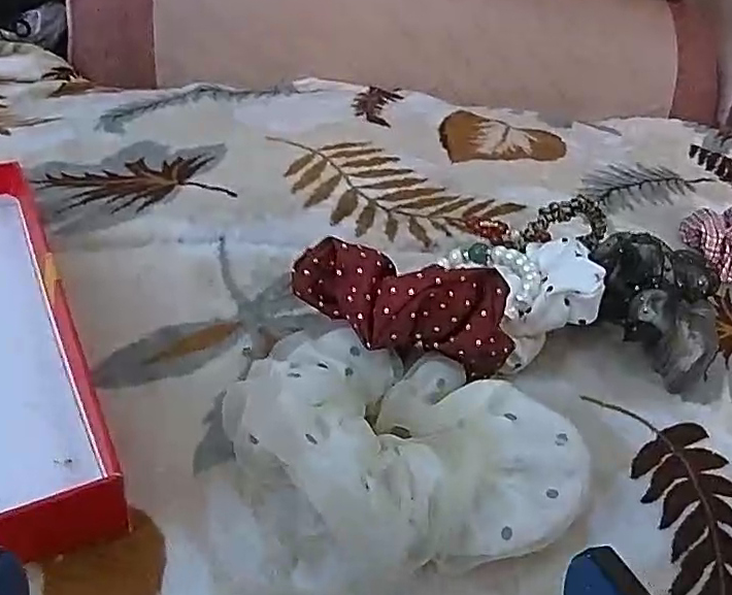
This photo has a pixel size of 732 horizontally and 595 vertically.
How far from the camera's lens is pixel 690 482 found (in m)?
0.25

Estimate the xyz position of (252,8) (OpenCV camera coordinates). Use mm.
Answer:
(-111, -304, 607)

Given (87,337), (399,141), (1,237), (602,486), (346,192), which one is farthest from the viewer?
(399,141)

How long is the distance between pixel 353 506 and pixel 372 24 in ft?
1.90

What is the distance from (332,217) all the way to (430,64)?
1.160 ft

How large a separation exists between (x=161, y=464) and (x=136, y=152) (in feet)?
0.95

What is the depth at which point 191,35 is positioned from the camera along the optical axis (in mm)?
605

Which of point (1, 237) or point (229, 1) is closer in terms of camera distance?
point (1, 237)

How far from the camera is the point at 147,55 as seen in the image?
1.986 feet

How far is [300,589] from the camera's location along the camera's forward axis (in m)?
0.18

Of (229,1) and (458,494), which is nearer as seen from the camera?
(458,494)

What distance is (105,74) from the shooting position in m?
0.61

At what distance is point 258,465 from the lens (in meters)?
0.22

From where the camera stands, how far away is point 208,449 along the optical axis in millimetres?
225

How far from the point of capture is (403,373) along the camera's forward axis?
24.2 cm

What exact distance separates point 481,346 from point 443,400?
0.03 metres

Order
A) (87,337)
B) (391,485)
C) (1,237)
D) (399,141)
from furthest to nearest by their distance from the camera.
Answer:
(399,141) → (1,237) → (87,337) → (391,485)

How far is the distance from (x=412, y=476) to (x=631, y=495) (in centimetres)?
11.0

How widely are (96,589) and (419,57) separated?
0.62 m

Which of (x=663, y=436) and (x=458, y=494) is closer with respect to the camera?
(x=458, y=494)

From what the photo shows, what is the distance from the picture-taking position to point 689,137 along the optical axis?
2.226 ft

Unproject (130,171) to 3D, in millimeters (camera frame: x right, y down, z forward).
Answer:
(-159, -89, 408)

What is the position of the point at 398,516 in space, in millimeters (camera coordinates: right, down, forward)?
(11, 65, 182)
